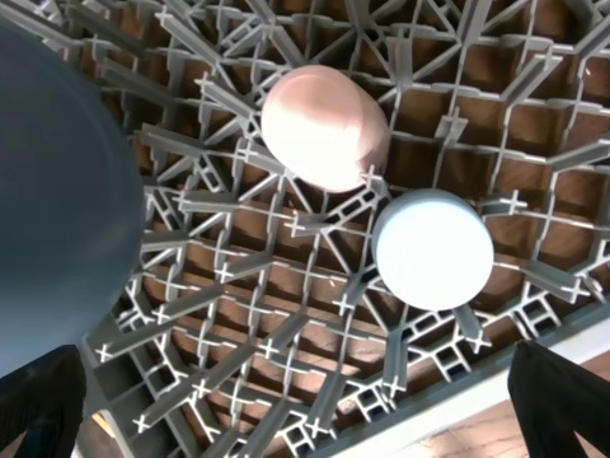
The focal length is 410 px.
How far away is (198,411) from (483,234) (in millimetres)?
272

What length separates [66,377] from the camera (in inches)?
3.22

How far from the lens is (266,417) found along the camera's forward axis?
30.2cm

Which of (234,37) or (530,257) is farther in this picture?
(234,37)

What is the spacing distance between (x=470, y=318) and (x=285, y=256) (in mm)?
144

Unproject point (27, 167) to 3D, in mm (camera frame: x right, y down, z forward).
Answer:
(-106, -24, 155)

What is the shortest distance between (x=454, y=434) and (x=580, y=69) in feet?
0.892

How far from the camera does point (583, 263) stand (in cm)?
27.8

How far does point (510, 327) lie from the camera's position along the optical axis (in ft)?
0.968

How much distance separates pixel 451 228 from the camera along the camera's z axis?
20.3cm

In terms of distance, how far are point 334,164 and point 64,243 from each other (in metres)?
0.136

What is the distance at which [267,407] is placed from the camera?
1.127ft

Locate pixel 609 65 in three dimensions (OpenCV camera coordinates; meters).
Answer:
(0.203, -0.109, 0.274)

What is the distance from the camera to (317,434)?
1.073 feet

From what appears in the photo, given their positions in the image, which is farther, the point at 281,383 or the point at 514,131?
the point at 281,383

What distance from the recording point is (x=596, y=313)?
0.269 meters

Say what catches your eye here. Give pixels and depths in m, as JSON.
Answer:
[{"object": "pinkish-white cup", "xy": [324, 127], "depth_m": 0.218}]

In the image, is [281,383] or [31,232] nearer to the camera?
[31,232]
